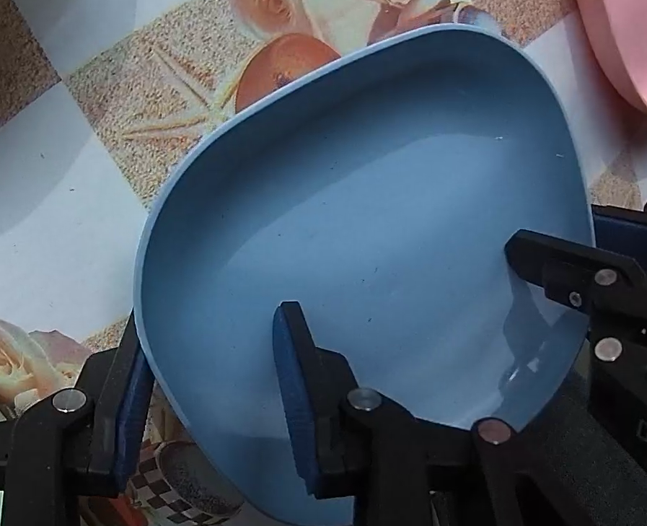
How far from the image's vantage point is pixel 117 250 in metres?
0.118

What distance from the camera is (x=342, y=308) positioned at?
0.461 feet

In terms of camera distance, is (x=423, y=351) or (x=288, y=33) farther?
(x=423, y=351)

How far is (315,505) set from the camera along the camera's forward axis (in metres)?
0.135

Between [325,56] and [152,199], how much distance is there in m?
0.066

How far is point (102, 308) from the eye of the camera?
12.1 cm

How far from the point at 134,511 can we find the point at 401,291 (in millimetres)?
135

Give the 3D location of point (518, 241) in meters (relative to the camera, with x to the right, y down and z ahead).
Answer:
(0.071, -0.006, 0.150)

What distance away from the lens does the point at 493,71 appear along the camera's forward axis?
0.127 meters

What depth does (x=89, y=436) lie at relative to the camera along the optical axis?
0.069 m

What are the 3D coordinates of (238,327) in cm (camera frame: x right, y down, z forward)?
(-2.4, 1.9, 12.7)

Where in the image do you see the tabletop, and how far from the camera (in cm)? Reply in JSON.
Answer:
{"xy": [24, 174], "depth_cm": 10.1}

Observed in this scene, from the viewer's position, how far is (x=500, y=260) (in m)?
0.157

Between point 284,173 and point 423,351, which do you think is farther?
point 423,351

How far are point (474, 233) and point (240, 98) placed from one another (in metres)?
0.091

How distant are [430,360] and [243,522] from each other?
0.104 metres

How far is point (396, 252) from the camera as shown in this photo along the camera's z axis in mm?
142
